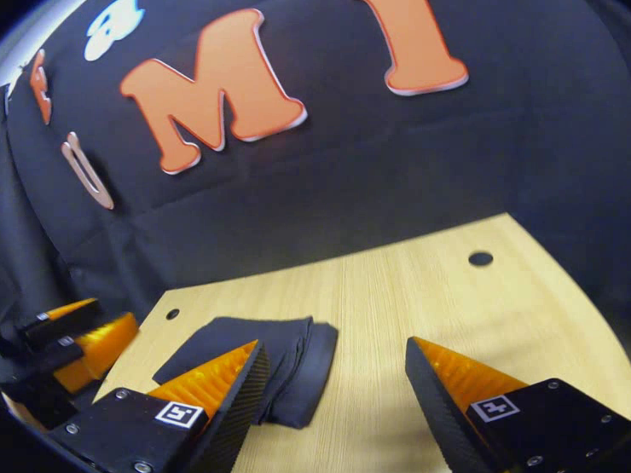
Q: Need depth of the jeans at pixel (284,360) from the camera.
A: 41.0 centimeters
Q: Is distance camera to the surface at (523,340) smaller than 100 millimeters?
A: no
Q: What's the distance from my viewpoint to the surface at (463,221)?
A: 59.6 centimeters
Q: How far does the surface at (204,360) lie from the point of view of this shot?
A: 45.1 centimeters
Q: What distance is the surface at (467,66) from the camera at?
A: 35.7 centimeters
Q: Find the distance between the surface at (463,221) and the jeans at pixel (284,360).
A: 53.1 centimeters
